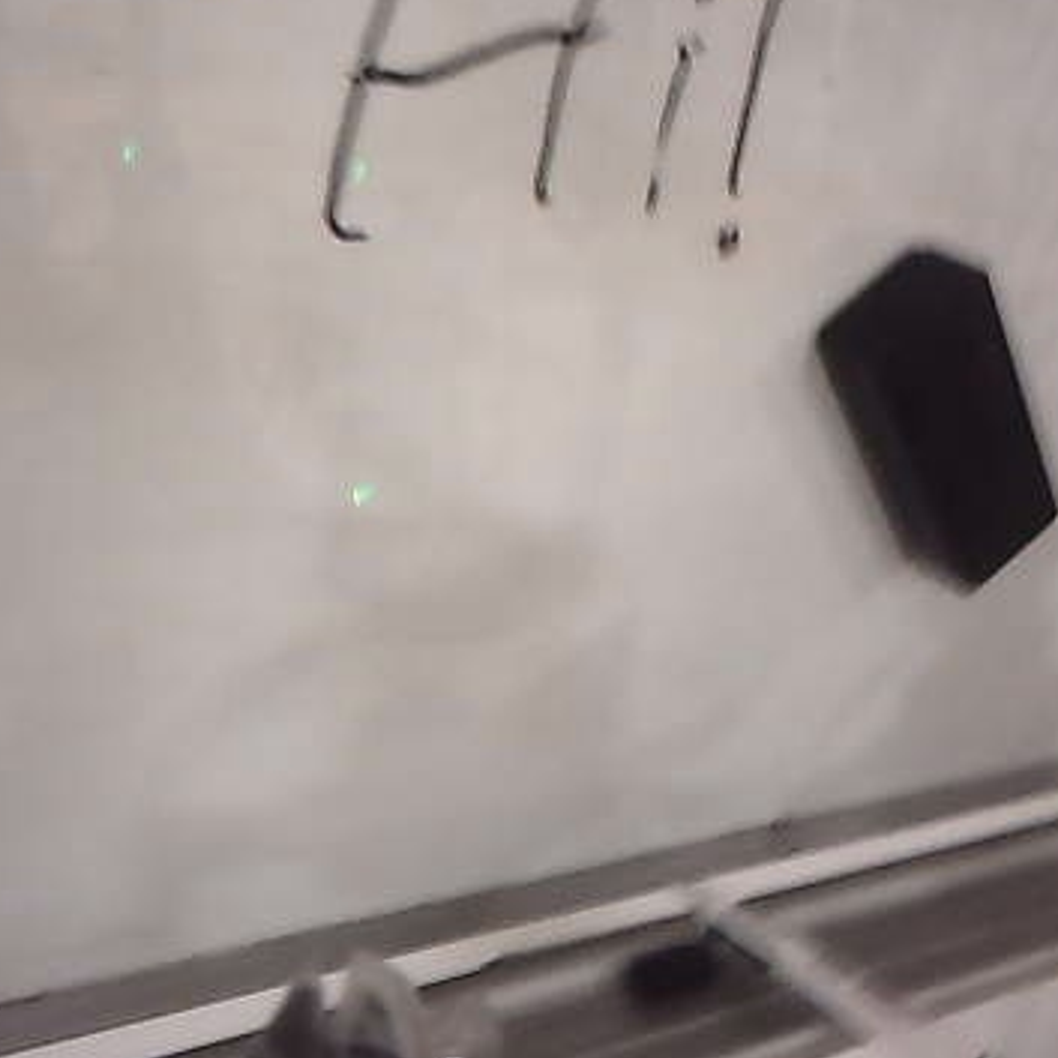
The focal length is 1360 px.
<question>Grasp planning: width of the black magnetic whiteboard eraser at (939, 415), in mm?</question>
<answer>59 mm</answer>
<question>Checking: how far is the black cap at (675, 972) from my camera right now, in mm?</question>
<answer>494 mm</answer>
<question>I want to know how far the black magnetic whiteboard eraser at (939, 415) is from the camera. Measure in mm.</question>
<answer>444 mm</answer>
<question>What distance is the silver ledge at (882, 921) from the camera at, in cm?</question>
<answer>52.6 cm</answer>
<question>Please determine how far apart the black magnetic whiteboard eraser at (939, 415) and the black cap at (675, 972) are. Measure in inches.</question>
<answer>8.7 in</answer>
